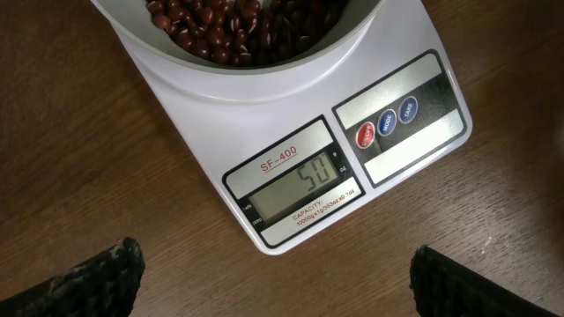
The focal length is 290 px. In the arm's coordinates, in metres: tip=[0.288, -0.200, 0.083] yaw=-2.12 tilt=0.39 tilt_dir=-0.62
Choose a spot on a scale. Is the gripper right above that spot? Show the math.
Scale: pixel (302, 153)
Where the gripper would land: (276, 208)
Error right in the picture ≈ 0.015 m
Error up in the picture ≈ 0.033 m
Picture right, in the arm's axes = (cos(yaw), sin(yaw)) = (cos(-2.12), sin(-2.12)) = (-0.522, -0.853)
Picture up, in the arm's axes = (-sin(yaw), cos(yaw)) = (0.853, -0.522)
Move = error right * picture right + error up * picture up = 0.015 * (-0.522, -0.853) + 0.033 * (0.853, -0.522) = (0.020, -0.030) m
Goal = tip + move = (0.288, -0.200) + (0.020, -0.030) = (0.308, -0.230) m
Distance to move = sqrt(0.020^2 + (-0.030)^2) = 0.036 m
Lined up (within 0.02 m)? 0.036 >= 0.02, so no
